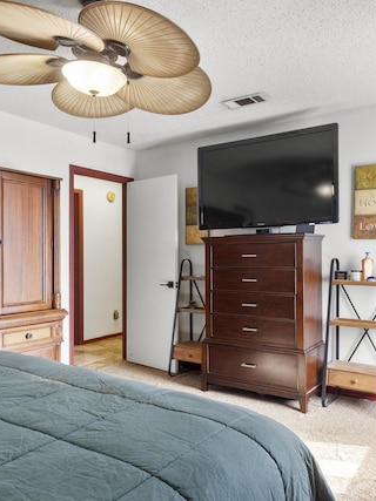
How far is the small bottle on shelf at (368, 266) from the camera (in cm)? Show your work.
Edge pixels: (366, 251), (367, 280)
Real size ≈ 22.6 cm
Size in the image = √((367 - 366)² + (280 - 251)²) = 29 px
Focal length ≈ 430 px
Depth = focal length · real size / size in the image = 430 · 22.6 / 29 = 335.1 cm
